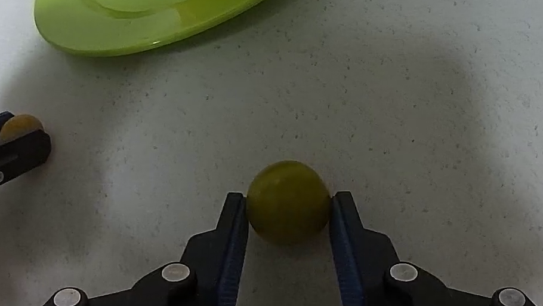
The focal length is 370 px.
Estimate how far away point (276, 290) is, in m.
0.115
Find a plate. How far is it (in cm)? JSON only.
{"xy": [95, 6], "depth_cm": 20.2}
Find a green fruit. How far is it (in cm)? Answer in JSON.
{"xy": [287, 198], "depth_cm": 10.5}
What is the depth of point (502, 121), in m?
0.134
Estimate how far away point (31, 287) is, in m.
0.122
